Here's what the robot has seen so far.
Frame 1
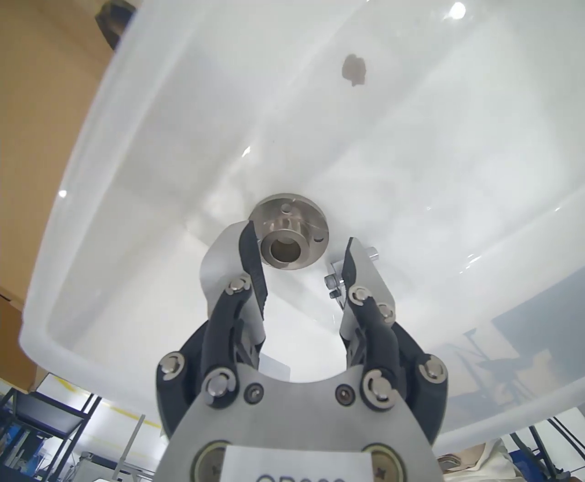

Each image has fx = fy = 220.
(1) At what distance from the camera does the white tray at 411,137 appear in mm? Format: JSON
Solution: {"answer_mm": 117}
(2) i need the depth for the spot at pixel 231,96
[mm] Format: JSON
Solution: {"answer_mm": 108}
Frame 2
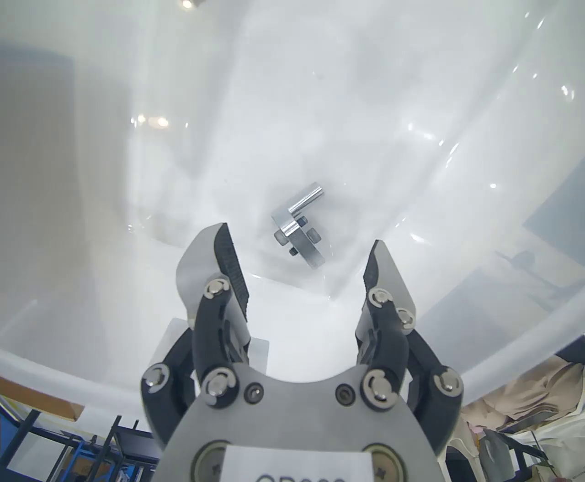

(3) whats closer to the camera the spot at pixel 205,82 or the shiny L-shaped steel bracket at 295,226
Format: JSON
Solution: {"answer": "spot at pixel 205,82"}
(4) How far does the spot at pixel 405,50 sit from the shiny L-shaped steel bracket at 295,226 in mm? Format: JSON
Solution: {"answer_mm": 103}
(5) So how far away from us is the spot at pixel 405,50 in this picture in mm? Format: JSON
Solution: {"answer_mm": 97}
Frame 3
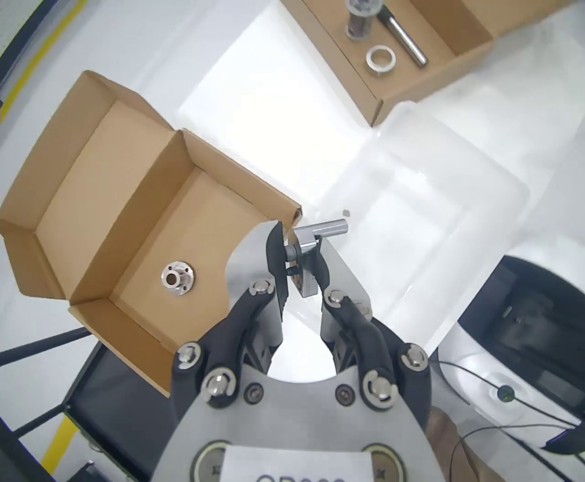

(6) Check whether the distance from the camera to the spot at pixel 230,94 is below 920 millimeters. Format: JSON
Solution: {"answer": true}
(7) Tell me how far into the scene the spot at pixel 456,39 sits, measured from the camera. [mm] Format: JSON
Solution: {"answer_mm": 318}
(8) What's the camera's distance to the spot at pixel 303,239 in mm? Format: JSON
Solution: {"answer_mm": 129}
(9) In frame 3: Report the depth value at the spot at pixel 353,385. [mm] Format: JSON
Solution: {"answer_mm": 63}
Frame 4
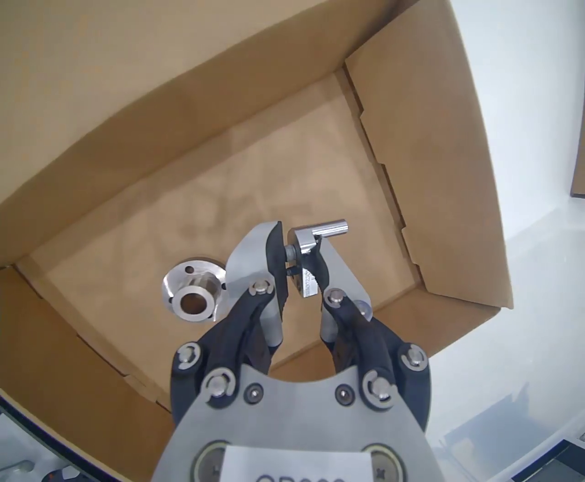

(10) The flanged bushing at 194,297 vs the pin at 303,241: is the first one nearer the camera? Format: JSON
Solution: {"answer": false}
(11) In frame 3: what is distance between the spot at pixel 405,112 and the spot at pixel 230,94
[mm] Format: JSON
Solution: {"answer_mm": 283}
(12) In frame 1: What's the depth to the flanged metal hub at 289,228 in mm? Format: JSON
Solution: {"answer_mm": 133}
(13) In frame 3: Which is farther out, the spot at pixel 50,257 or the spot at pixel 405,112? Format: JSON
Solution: {"answer": "spot at pixel 50,257"}
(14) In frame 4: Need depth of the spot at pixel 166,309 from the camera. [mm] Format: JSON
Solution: {"answer_mm": 182}
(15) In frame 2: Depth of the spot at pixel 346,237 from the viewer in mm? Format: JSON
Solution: {"answer_mm": 154}
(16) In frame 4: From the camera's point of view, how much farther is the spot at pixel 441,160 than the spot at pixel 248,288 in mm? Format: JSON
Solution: {"answer_mm": 39}
